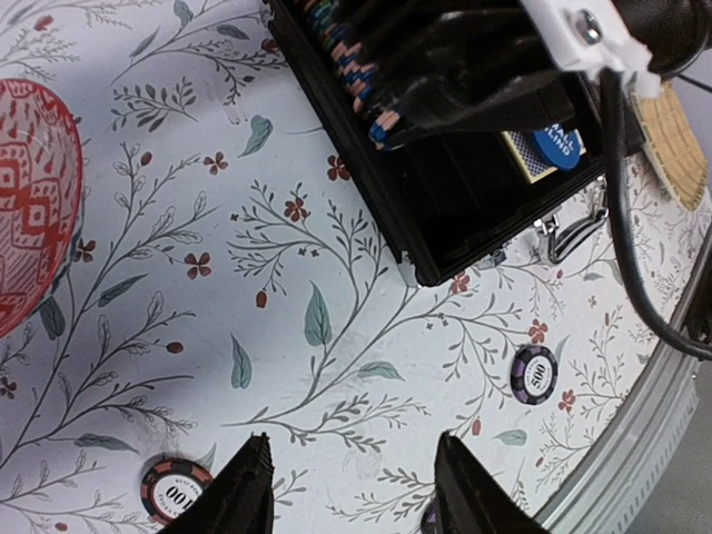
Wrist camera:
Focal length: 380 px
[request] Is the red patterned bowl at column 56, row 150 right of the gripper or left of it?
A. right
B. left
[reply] B. left
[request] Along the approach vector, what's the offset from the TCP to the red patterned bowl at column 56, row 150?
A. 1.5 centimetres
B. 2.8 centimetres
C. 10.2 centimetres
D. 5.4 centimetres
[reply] D. 5.4 centimetres
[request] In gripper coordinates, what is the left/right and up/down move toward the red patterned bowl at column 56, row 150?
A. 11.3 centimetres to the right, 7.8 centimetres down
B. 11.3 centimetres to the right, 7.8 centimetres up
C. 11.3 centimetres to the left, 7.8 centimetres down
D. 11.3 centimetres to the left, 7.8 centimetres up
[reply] D. 11.3 centimetres to the left, 7.8 centimetres up
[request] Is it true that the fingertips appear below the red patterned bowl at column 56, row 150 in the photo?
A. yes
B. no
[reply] A. yes
